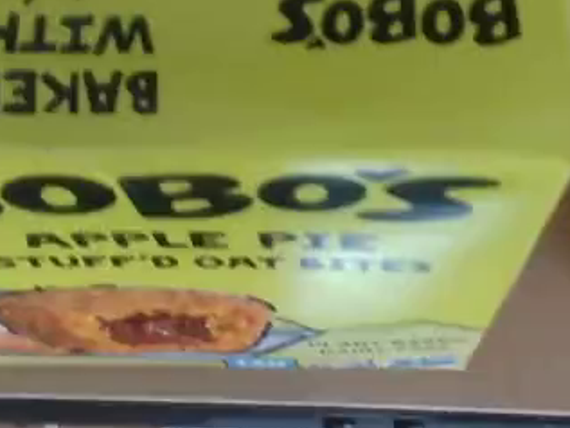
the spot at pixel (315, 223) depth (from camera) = 191 millimetres
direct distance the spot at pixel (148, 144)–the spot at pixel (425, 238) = 58 millimetres
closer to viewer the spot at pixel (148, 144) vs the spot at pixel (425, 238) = the spot at pixel (148, 144)
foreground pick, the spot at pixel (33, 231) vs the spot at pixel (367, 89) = the spot at pixel (367, 89)
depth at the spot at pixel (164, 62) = 165 millimetres
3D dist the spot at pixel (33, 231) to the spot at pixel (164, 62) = 51 millimetres
